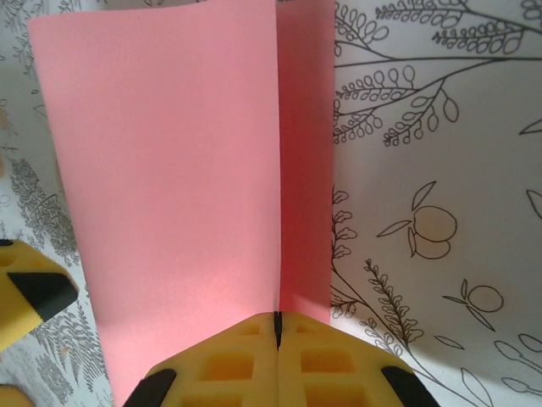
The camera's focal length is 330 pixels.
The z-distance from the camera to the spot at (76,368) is 25.2 cm.
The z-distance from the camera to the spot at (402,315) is 8.8 cm.
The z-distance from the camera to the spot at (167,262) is 10.9 cm.
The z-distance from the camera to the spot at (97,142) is 10.1 cm.
